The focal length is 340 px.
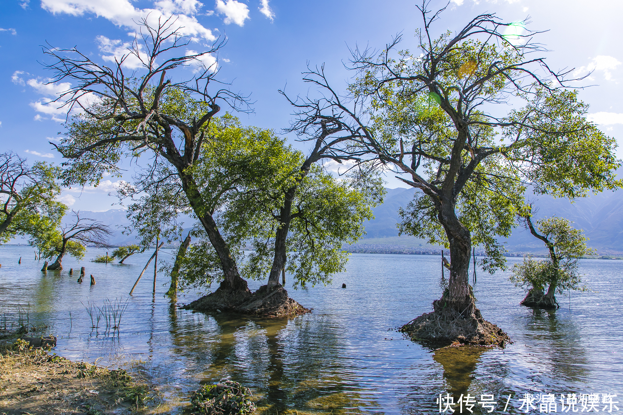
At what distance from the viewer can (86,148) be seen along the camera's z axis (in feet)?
46.7

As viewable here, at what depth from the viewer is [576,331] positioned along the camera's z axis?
64.5 ft

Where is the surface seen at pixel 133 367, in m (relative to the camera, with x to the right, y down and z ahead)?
(-5.57, 5.01, 10.61)

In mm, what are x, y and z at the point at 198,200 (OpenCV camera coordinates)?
(-6474, -385, 19375)

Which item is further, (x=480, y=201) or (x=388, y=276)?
(x=388, y=276)

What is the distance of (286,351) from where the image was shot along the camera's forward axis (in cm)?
1362

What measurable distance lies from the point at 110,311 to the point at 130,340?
24.2 feet

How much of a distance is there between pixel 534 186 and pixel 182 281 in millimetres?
20596

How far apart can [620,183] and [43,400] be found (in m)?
18.3

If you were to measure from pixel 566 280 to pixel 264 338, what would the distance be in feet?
79.2

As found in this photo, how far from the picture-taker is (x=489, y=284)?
53.7 m

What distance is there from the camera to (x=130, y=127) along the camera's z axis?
65.0ft

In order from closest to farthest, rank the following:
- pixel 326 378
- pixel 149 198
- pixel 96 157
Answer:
1. pixel 326 378
2. pixel 96 157
3. pixel 149 198

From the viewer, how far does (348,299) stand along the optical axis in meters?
32.5

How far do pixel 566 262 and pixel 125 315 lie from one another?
31.8 meters

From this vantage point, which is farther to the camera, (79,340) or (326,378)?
(79,340)

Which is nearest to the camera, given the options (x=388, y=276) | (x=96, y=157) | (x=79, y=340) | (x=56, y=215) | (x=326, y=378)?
(x=326, y=378)

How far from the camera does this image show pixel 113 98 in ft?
55.8

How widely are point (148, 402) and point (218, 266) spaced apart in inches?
589

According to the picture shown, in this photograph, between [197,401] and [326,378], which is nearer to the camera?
[197,401]

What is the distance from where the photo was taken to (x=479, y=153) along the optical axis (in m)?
15.7

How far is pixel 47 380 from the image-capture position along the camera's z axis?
795 cm

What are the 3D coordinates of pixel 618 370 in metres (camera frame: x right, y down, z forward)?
(11.35, 6.02, 12.54)
